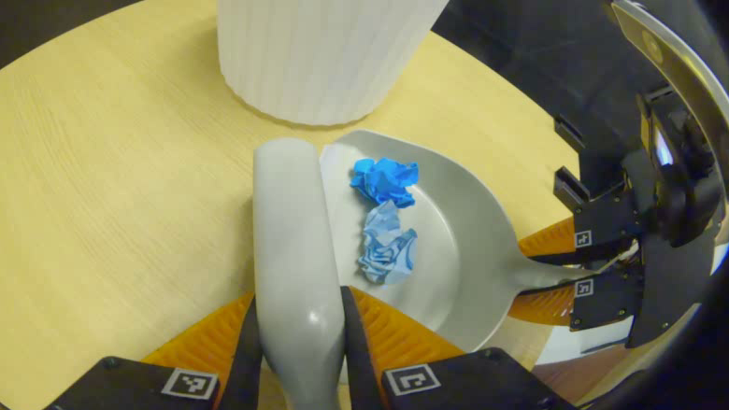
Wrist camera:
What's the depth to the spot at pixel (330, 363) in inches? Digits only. 4
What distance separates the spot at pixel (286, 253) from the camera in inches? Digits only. 5
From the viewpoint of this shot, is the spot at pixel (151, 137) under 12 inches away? yep
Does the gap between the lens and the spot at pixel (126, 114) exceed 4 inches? yep
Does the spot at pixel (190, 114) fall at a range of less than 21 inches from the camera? yep
